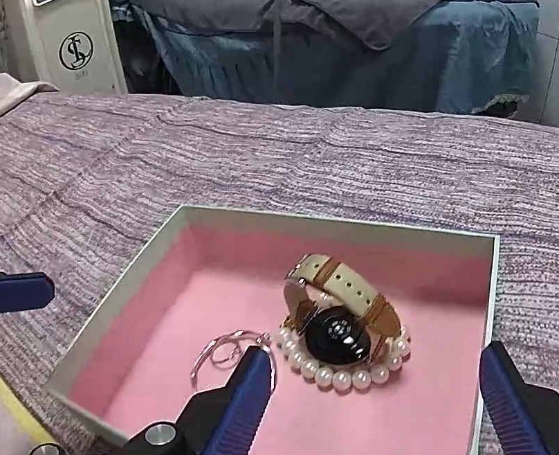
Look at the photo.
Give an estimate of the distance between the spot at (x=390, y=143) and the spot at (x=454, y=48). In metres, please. ~0.513 metres
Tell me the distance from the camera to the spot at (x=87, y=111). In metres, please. ~0.575 metres
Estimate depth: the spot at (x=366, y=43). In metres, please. ~0.747 metres
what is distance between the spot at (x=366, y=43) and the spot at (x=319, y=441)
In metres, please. ~0.737 metres
